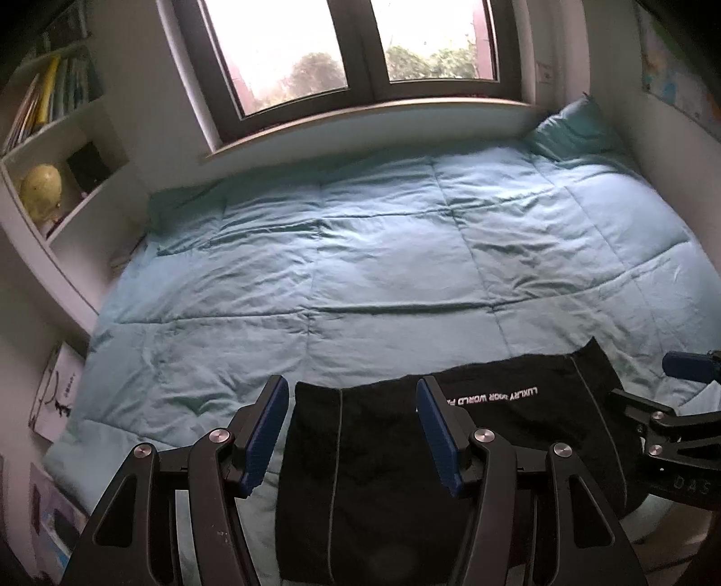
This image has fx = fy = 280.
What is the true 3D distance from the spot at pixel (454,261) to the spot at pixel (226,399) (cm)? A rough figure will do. 57 centimetres
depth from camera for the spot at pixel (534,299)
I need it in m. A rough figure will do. 0.49 metres
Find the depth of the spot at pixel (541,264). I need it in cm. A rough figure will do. 53 centimetres
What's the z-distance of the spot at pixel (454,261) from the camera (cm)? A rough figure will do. 60 centimetres
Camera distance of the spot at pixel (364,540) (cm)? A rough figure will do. 25 centimetres
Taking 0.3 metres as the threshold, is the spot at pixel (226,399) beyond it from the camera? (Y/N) Y
